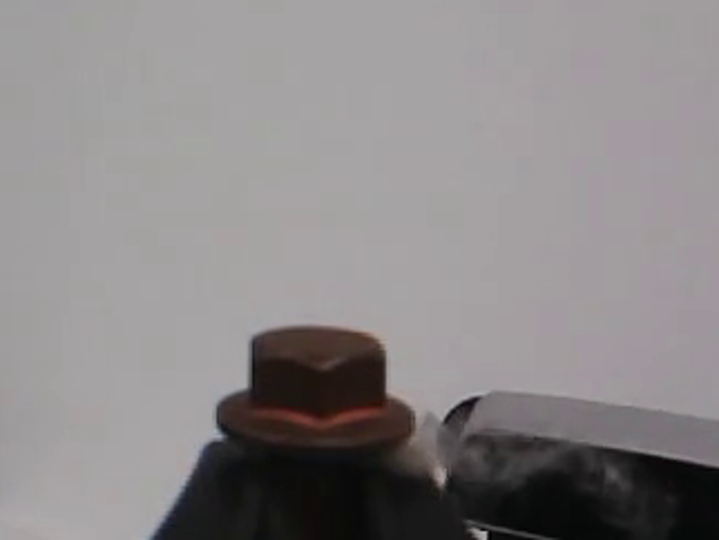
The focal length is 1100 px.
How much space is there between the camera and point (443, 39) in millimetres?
647

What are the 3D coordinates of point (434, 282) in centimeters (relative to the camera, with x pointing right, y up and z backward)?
(4.6, -0.7, -69.1)

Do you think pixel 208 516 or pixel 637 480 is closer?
pixel 208 516

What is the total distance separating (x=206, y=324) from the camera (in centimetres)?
75.1

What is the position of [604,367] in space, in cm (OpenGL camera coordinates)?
(14.3, -5.7, -66.7)

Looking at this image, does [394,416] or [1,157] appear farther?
[1,157]

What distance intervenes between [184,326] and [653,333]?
30.7 centimetres

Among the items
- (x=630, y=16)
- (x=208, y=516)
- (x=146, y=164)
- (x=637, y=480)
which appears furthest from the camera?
(x=146, y=164)

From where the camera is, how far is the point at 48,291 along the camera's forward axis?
78.2 centimetres

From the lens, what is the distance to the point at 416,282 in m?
0.695

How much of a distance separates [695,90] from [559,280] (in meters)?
0.133

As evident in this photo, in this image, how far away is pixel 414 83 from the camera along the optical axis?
2.165 ft

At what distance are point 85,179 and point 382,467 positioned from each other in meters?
0.672

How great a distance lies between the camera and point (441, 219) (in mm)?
678

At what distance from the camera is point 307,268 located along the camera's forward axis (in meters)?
0.716

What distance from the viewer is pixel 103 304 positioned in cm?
77.2

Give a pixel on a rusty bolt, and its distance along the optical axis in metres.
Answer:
(318, 380), 0.109 metres

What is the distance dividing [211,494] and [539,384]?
0.607 metres
